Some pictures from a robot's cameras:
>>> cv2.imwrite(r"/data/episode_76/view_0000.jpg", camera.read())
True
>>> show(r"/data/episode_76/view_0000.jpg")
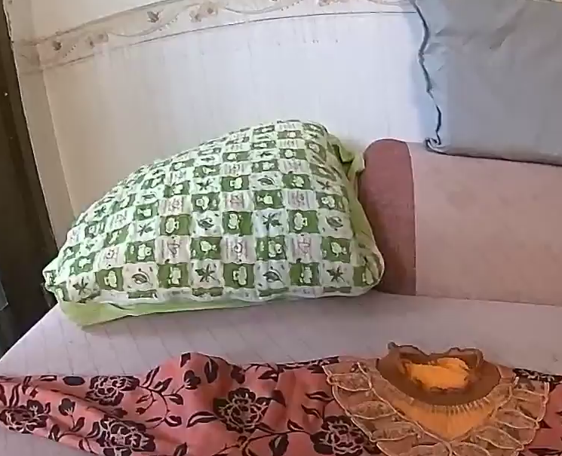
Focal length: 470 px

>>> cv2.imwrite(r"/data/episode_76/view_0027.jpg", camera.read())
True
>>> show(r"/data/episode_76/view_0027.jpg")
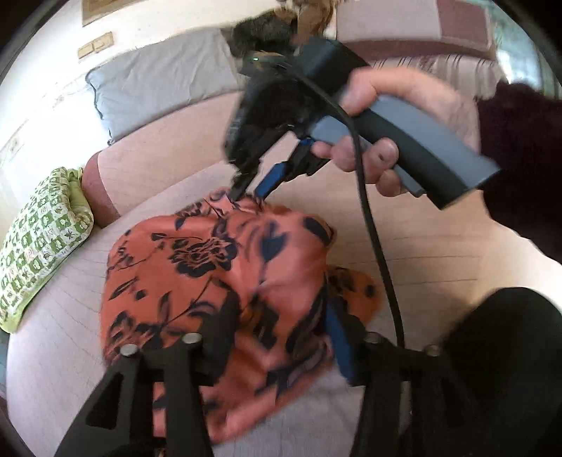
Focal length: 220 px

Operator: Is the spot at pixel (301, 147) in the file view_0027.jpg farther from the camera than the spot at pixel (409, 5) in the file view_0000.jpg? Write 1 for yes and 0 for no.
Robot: 0
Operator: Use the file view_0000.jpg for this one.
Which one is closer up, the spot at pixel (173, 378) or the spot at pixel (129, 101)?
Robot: the spot at pixel (173, 378)
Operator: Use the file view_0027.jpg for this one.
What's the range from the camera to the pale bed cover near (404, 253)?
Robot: 237 mm
